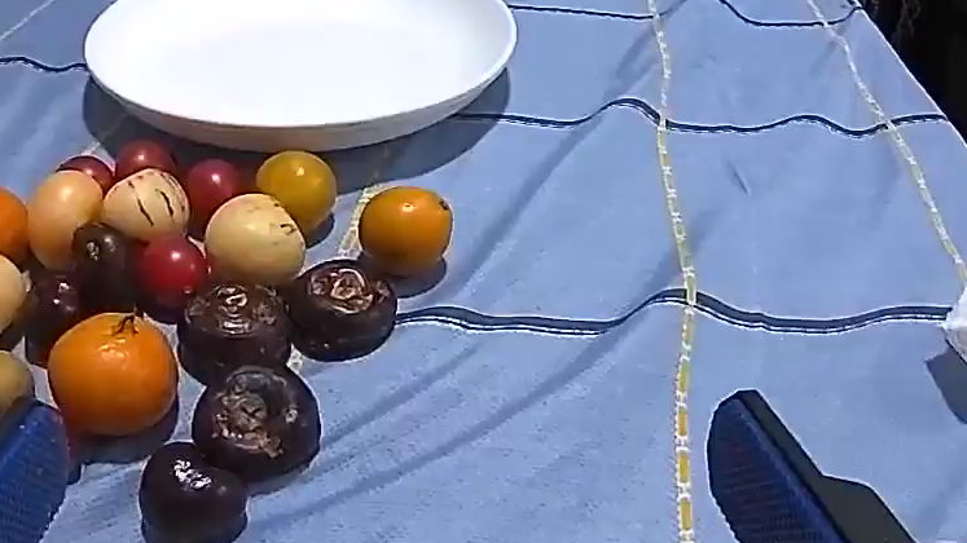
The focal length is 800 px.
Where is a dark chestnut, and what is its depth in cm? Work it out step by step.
Location: (339, 309)
Edge pixels: (291, 321), (394, 296)
Size in the image = sqrt((394 - 291)**2 + (321 - 296)**2) = 106 px
Physical size ~ 4.1 cm
Distance = focal length * physical size / size in the image = 800 * 4.1 / 106 = 30.9 cm
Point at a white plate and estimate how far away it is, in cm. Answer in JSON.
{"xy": [275, 47], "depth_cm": 50.8}
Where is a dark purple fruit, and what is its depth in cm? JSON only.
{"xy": [189, 502], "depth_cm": 22.1}
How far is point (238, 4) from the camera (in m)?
0.546
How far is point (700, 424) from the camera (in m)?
0.266
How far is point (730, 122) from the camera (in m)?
0.444
